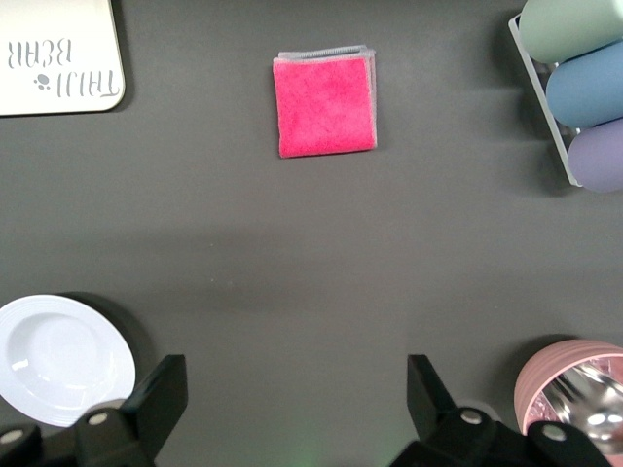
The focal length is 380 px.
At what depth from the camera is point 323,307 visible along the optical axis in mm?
540

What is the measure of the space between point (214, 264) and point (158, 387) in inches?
16.09

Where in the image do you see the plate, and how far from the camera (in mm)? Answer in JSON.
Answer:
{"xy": [58, 361], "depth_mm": 565}

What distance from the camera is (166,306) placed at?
0.546 metres

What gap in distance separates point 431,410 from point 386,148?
0.406 metres

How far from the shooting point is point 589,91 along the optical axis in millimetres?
365

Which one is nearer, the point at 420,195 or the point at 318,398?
the point at 420,195

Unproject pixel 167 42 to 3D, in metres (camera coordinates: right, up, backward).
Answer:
(-0.178, 0.234, -0.454)

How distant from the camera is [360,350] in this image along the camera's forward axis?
556 millimetres

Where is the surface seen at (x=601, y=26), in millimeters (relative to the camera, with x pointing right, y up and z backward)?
(248, 181, -325)

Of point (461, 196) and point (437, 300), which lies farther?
point (437, 300)

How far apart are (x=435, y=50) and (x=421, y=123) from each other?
8.6 centimetres

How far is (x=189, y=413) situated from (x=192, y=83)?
0.488 metres

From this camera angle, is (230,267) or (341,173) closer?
(341,173)

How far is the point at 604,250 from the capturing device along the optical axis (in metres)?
0.510

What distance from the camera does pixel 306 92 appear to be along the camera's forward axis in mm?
451

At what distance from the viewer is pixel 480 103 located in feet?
1.528

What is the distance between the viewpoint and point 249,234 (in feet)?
1.689
